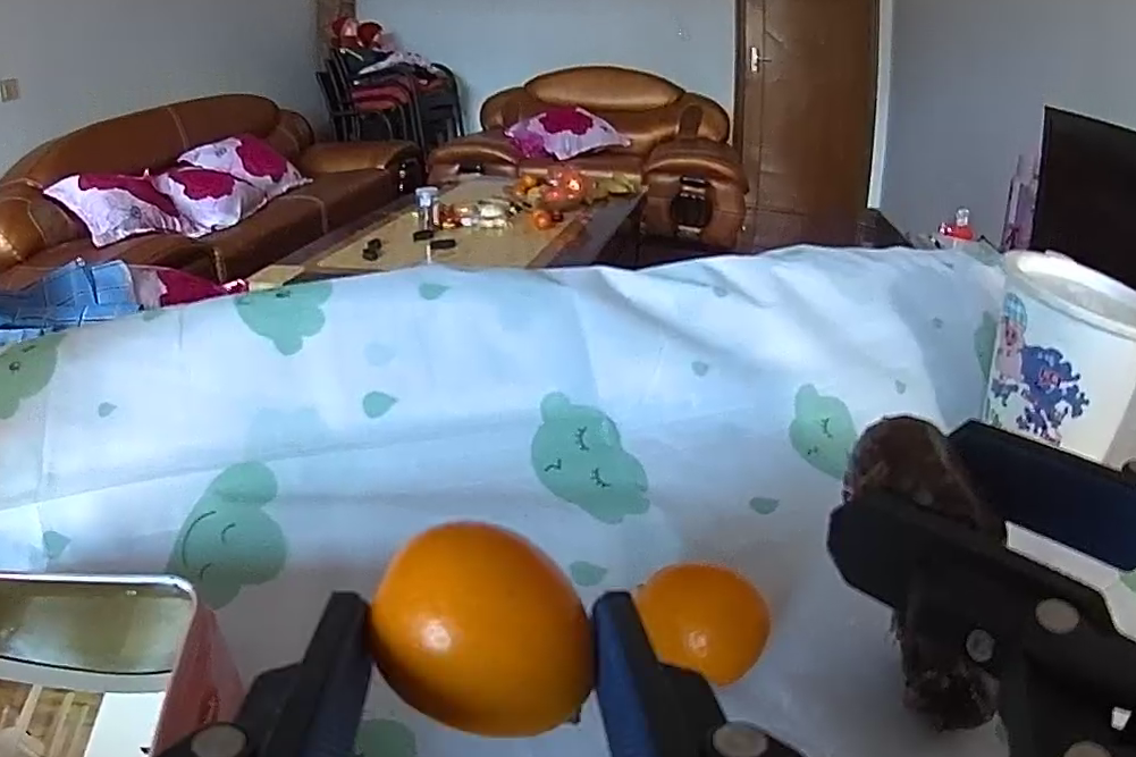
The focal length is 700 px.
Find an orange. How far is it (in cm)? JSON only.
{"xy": [484, 640], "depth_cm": 10.3}
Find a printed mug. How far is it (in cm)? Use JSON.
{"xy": [1069, 384], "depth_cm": 21.7}
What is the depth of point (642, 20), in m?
3.458
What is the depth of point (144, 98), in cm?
268.7
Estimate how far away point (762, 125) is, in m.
3.602
